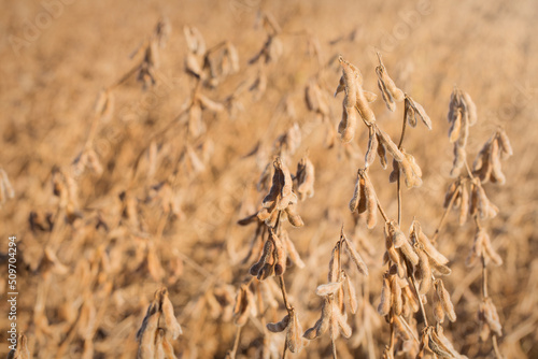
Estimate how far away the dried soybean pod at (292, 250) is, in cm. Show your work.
Opposite edges: (282, 230), (302, 268)
True size ≈ 3.1 cm
Size in the image = √((302 − 282)² + (268 − 230)²) = 43 px
Focal length ≈ 1880 px
Distance from the camera = focal length × true size / size in the image = 1880 × 3.1 / 43 = 135.5 cm
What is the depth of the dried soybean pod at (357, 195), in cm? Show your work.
Opposite edges: (361, 177), (352, 213)
True size ≈ 2.6 cm
Size in the image = √((361 − 352)² + (213 − 177)²) = 37 px
Distance from the camera = focal length × true size / size in the image = 1880 × 2.6 / 37 = 132.1 cm
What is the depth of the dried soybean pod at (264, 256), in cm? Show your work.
Opposite edges: (272, 241), (252, 276)
True size ≈ 2.8 cm
Size in the image = √((272 − 252)² + (276 − 241)²) = 40 px
Distance from the camera = focal length × true size / size in the image = 1880 × 2.8 / 40 = 131.6 cm
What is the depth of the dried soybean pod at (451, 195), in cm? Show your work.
Opposite edges: (457, 179), (448, 207)
True size ≈ 2.1 cm
Size in the image = √((457 − 448)² + (207 − 179)²) = 29 px
Distance from the camera = focal length × true size / size in the image = 1880 × 2.1 / 29 = 136.1 cm
